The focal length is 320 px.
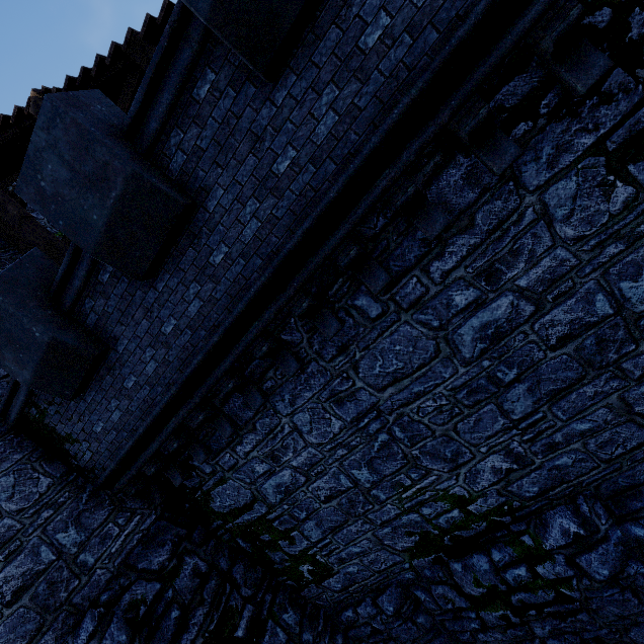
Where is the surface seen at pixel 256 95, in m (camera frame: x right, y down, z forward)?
(-0.73, -2.52, 3.62)

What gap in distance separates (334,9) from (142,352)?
5.20 meters

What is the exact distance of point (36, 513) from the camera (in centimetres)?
619

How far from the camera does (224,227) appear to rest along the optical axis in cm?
426

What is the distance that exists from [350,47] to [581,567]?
311 inches

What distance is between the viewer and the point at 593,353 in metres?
4.46

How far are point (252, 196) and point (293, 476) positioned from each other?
5226 millimetres

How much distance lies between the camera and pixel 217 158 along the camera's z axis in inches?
156

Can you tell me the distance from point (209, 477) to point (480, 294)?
6.41 m

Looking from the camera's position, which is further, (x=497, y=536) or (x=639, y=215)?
(x=497, y=536)

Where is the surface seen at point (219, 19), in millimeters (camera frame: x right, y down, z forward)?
(-962, -2819, 3027)

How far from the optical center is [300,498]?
21.8ft

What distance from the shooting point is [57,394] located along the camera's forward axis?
5.59 m

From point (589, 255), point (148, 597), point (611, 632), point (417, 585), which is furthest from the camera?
point (417, 585)

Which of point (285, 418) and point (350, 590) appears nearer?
point (285, 418)

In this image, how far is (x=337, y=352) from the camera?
5.21 m

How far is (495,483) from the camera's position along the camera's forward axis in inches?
220

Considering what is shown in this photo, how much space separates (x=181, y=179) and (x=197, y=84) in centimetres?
106

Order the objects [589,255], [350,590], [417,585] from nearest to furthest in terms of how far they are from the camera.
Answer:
1. [589,255]
2. [417,585]
3. [350,590]

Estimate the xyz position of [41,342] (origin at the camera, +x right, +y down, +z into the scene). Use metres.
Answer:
(-4.31, 0.32, 4.96)

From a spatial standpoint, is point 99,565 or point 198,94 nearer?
point 198,94

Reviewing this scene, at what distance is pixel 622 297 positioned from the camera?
4.13 metres

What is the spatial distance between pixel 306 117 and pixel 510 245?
2947mm
